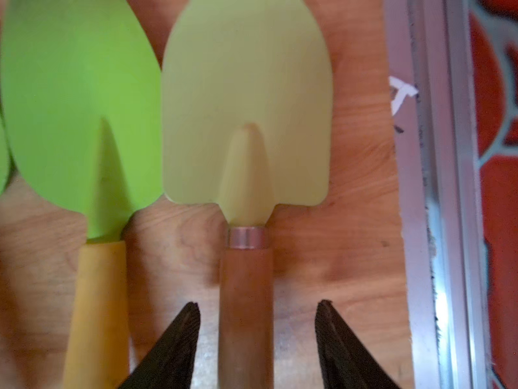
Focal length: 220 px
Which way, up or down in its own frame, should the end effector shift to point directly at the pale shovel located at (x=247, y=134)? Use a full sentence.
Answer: In the gripper's frame, pointing straight at the pale shovel located at (x=247, y=134) requires the gripper to move up.
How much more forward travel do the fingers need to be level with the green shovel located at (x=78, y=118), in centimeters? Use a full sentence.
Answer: The along-axis distance from the fingertips to the green shovel located at (x=78, y=118) works out to 3.4 centimeters.
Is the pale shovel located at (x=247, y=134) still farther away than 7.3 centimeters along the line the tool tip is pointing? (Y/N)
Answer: N
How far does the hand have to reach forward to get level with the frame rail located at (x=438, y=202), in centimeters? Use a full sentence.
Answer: In the gripper's forward direction, the gap from the tips to the frame rail located at (x=438, y=202) measures 6.2 centimeters.
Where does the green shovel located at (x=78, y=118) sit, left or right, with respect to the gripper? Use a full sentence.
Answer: The lateral correction needed for the green shovel located at (x=78, y=118) is to the left.
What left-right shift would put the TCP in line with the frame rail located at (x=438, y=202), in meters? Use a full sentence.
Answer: The left/right displacement of the frame rail located at (x=438, y=202) relative to the tool tip is 0.117 meters right.
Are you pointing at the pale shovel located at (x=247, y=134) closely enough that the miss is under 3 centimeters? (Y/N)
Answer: N
